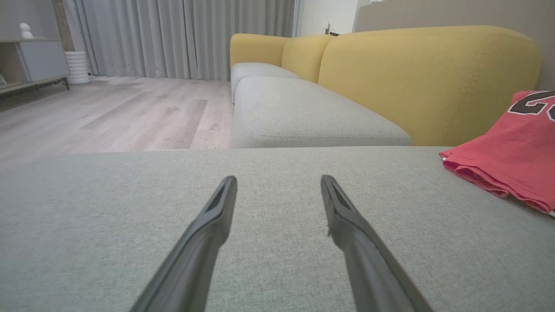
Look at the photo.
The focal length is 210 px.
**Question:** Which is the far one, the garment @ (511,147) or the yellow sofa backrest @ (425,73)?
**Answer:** yellow sofa backrest

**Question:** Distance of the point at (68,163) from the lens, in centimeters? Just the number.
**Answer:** 30.2

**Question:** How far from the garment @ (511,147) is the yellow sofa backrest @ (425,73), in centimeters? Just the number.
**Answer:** 49.2

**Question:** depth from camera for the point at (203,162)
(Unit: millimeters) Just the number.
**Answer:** 318

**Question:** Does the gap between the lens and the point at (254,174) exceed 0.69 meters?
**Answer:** No

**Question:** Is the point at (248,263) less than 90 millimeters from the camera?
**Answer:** No

